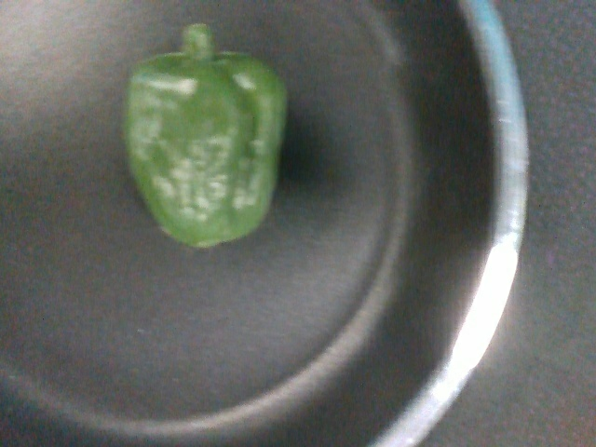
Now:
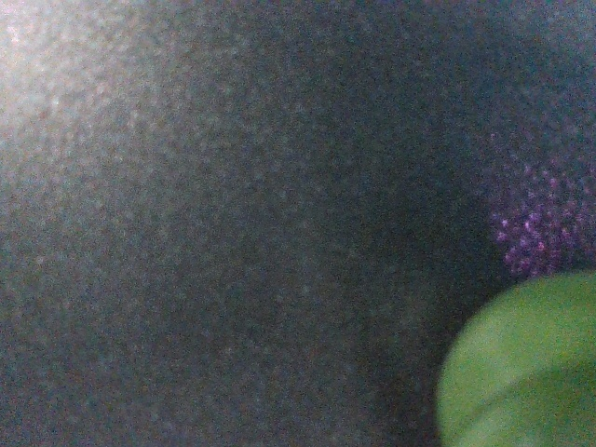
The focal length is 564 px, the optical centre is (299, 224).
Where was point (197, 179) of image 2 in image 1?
[108, 39]
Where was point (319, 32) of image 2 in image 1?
out of view
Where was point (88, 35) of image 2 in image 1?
out of view
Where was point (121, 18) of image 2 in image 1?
out of view
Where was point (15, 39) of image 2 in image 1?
out of view
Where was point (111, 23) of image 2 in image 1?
out of view
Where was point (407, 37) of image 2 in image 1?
out of view
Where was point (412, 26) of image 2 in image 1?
out of view
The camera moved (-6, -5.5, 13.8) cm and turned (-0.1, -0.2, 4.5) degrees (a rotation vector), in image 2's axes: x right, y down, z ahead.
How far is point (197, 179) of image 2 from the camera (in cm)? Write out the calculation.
Same point in image 1: (108, 39)
Lens distortion: small
Without the rotation = (108, 39) rotated by (0.1, 0.2, -4.5) degrees = (96, 54)
Disparity in y = 54 − 179 = -125 px
Pixels from centre = 54 − 224 = -170 px
Depth = (focal length × move down − pixels from centre × move ahead) / disparity = (564 × (-5.5) − (-170) × 13.8) / (-125) = (-3102 − (-2346)) / (-125) = -756 / (-125) = 6.0 cm
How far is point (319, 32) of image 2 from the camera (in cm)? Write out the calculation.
Same point in image 1: out of view, so can't triangulate
Depth ≈ 6.5 cm
